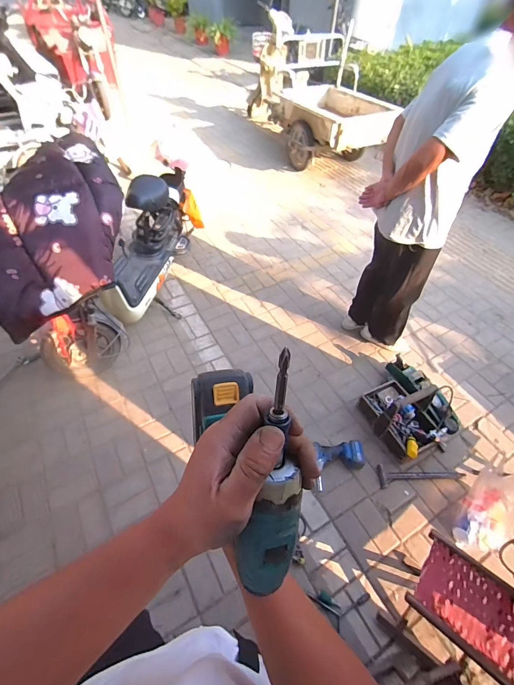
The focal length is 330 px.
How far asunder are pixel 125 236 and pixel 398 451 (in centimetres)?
224.4

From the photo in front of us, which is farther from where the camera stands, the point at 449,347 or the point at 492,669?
the point at 449,347

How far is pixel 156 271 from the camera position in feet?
6.266

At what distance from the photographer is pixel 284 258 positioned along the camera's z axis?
2.370 meters

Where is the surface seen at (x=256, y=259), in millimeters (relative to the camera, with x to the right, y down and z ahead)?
(-2, -594, 2392)

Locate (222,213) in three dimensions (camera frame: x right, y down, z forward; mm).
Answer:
(-278, -1041, 2694)

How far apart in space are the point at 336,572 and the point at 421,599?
0.358 metres

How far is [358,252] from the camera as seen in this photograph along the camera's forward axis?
7.882 ft

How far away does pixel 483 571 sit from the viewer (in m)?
1.023

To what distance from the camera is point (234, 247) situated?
2.474 metres

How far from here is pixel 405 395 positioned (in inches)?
60.22

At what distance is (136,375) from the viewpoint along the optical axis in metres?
1.749

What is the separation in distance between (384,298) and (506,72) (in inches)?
35.09

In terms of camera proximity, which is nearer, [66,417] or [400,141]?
[400,141]

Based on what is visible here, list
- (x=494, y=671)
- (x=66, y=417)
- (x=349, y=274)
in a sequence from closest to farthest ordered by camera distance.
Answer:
1. (x=494, y=671)
2. (x=66, y=417)
3. (x=349, y=274)

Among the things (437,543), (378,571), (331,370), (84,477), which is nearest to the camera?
(437,543)

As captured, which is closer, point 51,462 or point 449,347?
point 51,462

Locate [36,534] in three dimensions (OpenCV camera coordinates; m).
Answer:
(-0.858, 0.746, 1.297)

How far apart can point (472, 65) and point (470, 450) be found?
1.422 metres

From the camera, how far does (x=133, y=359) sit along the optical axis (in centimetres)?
178.8

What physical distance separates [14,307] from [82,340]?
0.587m

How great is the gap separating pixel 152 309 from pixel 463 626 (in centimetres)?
187.5

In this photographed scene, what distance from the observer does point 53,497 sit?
1.369 m
